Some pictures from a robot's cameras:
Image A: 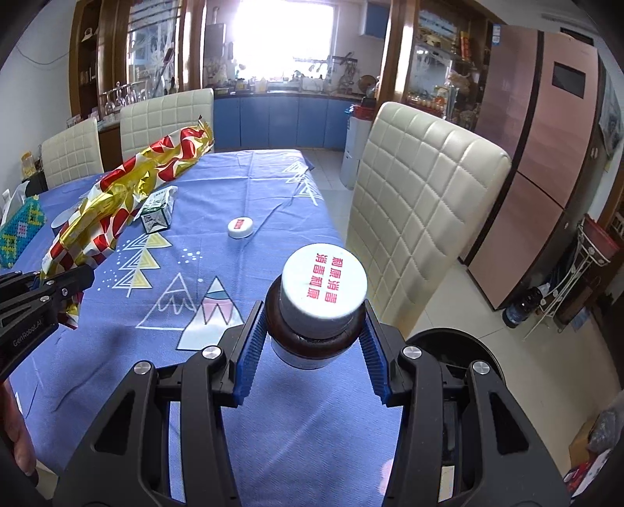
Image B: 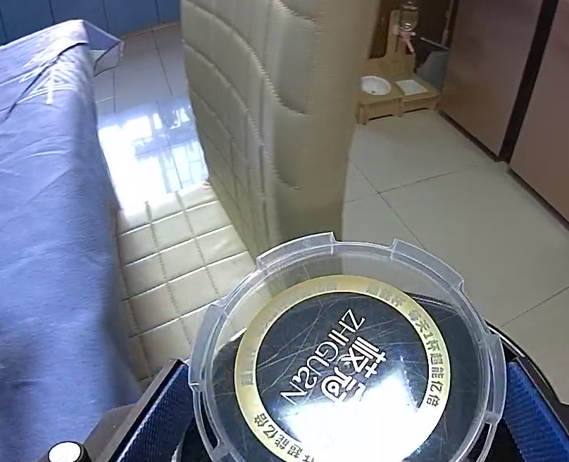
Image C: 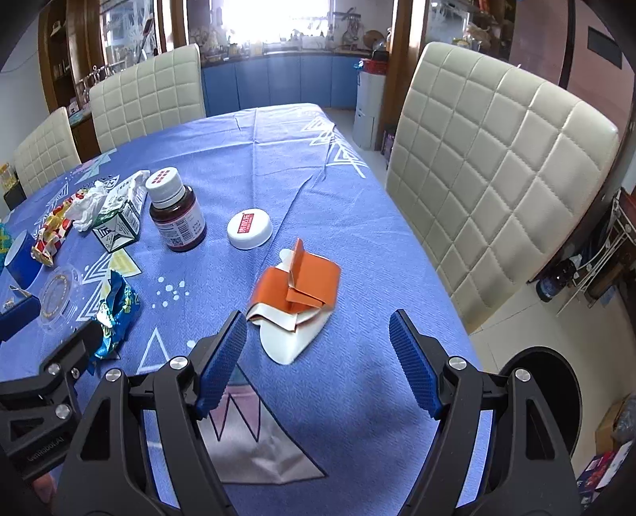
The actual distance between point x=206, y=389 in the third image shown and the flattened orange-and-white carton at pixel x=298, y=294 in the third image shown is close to 8.5 cm.
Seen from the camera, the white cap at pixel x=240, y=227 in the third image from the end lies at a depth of 35.0 cm.
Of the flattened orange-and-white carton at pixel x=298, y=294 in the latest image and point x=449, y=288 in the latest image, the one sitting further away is point x=449, y=288 in the latest image.
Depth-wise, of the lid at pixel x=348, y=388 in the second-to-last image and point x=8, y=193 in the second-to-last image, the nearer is the lid at pixel x=348, y=388 in the second-to-last image.
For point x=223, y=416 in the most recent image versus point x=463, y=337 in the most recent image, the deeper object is point x=463, y=337 in the most recent image.
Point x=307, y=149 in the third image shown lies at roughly 32.1 cm from the camera.
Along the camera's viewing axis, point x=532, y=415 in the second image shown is 8.4 cm out.
